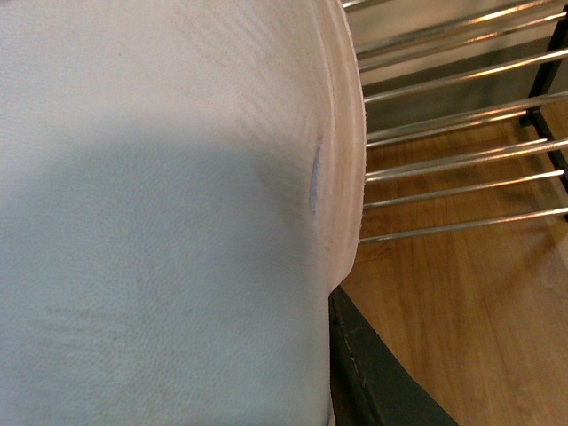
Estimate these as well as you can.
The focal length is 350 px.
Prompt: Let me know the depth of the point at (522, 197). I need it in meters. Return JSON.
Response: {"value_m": 0.505}

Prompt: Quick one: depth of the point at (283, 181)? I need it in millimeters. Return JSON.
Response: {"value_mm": 72}

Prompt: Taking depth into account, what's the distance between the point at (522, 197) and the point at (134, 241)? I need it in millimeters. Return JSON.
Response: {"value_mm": 578}

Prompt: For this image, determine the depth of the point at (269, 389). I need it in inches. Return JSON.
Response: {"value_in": 2.4}

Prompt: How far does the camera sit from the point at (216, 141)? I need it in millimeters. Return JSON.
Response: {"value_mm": 67}

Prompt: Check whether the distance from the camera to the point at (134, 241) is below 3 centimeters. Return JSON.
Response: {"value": false}

